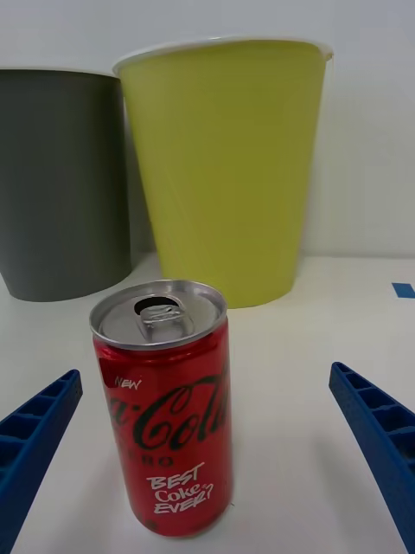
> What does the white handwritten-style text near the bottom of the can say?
"Best Coke ever?"
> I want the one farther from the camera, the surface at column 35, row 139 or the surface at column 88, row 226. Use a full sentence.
For the surface at column 35, row 139 versus the surface at column 88, row 226, the deeper object is the surface at column 88, row 226.
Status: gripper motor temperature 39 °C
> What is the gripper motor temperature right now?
The gripper motor temperature is 39 °C.
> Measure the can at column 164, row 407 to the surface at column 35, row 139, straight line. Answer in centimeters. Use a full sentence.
The surface at column 35, row 139 lies at a distance from the can at column 164, row 407 of about 29.4 cm.
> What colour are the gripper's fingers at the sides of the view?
The gripper's fingers are dark blue.
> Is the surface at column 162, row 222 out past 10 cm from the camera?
yes
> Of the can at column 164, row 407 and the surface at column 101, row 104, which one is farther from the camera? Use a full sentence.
Of the surface at column 101, row 104 and the can at column 164, row 407, the camera is farther from the surface at column 101, row 104.
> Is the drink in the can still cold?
I can't tell the drink's temperature from a photo.
